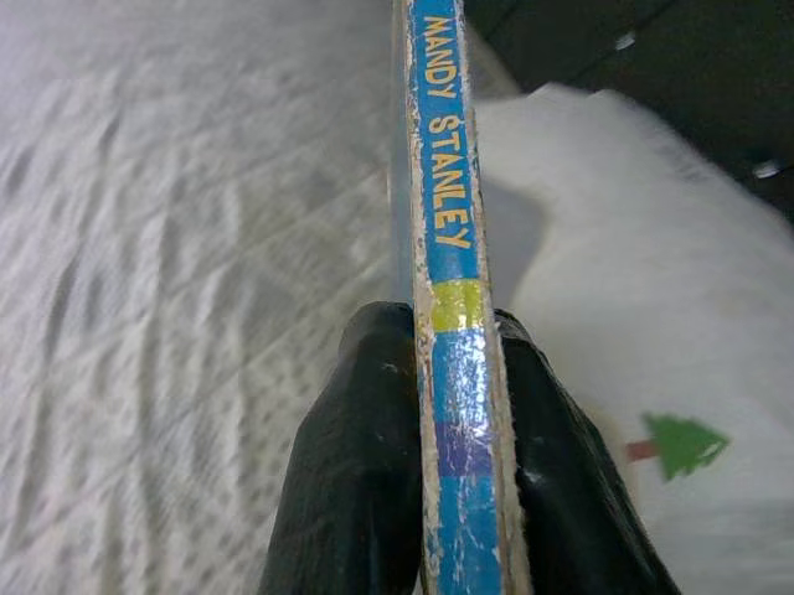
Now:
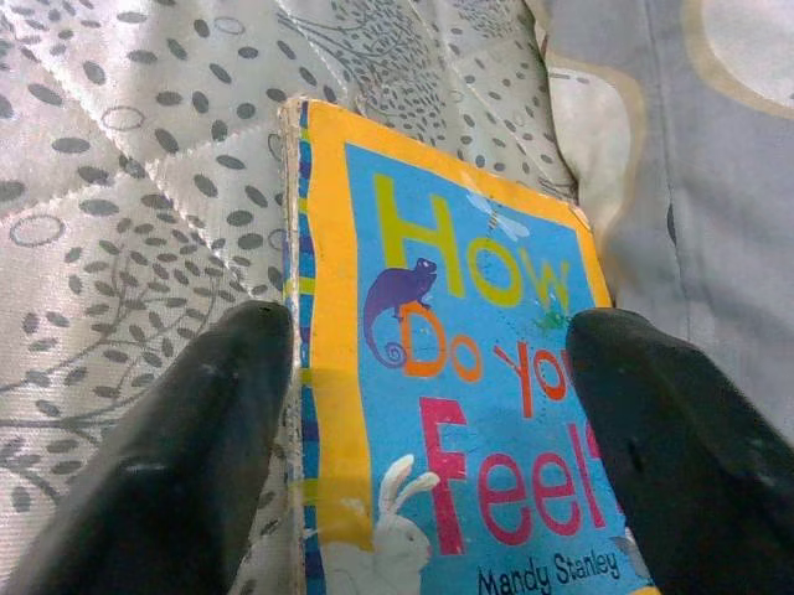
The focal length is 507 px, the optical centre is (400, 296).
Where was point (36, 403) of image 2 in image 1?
out of view
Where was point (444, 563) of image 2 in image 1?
out of view
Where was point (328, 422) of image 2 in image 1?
out of view
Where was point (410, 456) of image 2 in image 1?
out of view
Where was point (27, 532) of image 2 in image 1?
out of view
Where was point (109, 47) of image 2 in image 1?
[227, 479]
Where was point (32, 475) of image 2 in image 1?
out of view
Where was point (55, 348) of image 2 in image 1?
out of view
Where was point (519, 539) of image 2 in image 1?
out of view
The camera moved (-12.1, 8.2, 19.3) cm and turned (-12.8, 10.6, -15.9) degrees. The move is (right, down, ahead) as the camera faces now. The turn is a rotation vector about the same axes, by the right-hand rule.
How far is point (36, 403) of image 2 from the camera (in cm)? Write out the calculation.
Match in image 1: out of view, so can't triangulate
Depth by eye ~ 11.1 cm
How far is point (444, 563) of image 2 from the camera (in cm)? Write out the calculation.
Match in image 1: out of view, so can't triangulate
Depth by eye ~ 14.3 cm
